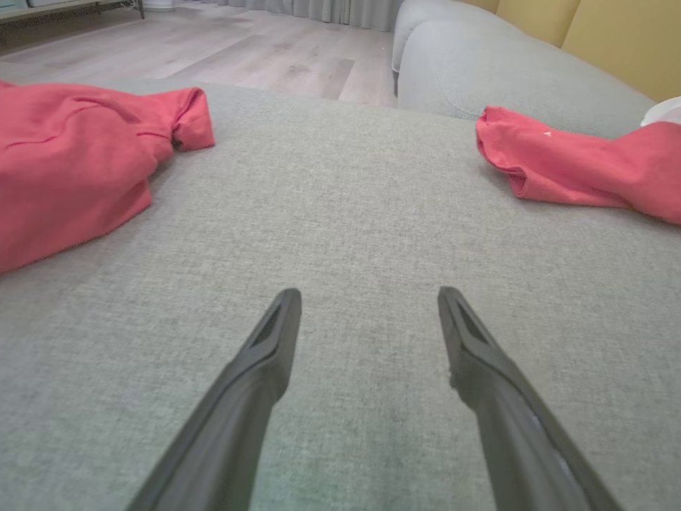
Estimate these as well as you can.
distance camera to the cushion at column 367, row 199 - 21 centimetres
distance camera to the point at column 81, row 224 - 17 centimetres
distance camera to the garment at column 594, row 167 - 22 centimetres
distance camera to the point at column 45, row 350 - 13 centimetres
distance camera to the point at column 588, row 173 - 22 centimetres
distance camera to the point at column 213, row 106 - 33 centimetres
